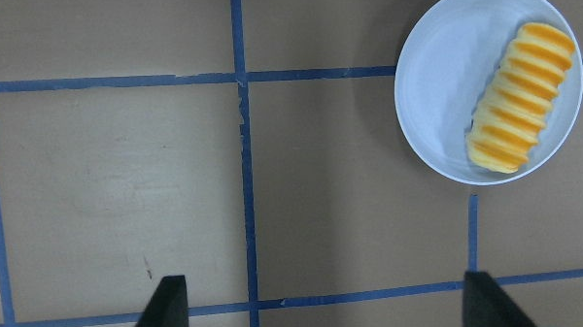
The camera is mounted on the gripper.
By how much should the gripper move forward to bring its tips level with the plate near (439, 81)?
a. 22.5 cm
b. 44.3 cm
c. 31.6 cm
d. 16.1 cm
c
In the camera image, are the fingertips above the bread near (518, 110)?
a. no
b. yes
a
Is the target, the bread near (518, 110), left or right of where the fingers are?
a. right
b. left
a
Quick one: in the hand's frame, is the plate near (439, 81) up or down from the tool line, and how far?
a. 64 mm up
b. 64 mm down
a
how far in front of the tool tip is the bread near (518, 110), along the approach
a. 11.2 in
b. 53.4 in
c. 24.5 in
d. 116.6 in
a
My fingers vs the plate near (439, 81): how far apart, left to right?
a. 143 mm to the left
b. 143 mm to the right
b
